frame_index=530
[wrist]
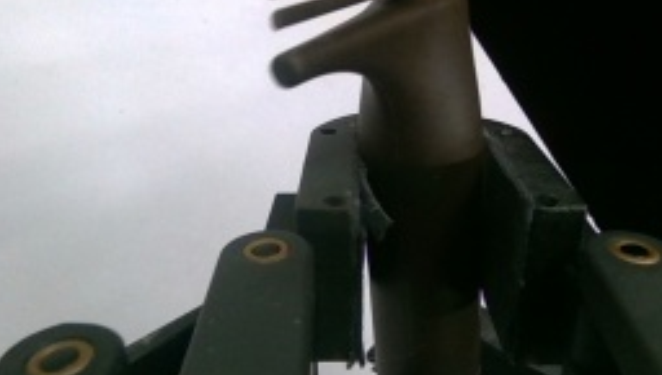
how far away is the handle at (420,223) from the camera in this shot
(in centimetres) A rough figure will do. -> The camera is 9 centimetres from the handle at (420,223).
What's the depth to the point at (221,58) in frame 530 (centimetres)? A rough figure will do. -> The camera is 25 centimetres from the point at (221,58) in frame 530.
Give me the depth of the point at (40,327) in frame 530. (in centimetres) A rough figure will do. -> The camera is 17 centimetres from the point at (40,327) in frame 530.
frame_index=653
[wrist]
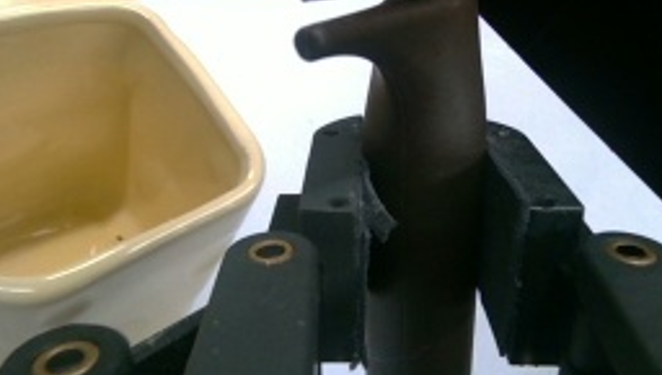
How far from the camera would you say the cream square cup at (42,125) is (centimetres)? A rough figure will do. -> Somewhere near 19 centimetres.
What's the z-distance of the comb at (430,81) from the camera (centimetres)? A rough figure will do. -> About 8 centimetres from the camera.
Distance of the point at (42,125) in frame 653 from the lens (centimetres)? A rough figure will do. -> I'd say 19 centimetres.
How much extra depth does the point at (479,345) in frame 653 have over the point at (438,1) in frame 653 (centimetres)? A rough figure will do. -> Close to 22 centimetres.
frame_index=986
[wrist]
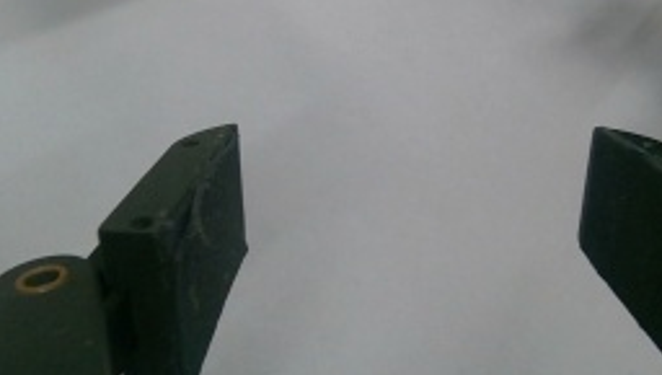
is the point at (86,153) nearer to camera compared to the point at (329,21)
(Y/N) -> Y
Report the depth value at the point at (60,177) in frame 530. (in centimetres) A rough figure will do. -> The camera is 19 centimetres from the point at (60,177) in frame 530.
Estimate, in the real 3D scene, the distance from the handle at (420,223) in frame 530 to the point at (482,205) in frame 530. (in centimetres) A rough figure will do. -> It's about 1 centimetre.
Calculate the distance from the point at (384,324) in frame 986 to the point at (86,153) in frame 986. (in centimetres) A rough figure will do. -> They're about 11 centimetres apart.
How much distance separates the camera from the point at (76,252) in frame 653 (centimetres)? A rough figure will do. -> Maybe 23 centimetres.
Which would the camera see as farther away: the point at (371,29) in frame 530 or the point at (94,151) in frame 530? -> The farther one is the point at (94,151) in frame 530.
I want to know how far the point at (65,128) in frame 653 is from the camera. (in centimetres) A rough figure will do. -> 20 centimetres or so.
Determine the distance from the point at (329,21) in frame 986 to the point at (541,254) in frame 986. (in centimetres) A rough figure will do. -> My estimate is 13 centimetres.
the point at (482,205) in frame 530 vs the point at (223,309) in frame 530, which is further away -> The point at (482,205) in frame 530 is further away.
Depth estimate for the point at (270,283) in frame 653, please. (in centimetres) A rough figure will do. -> Approximately 7 centimetres.
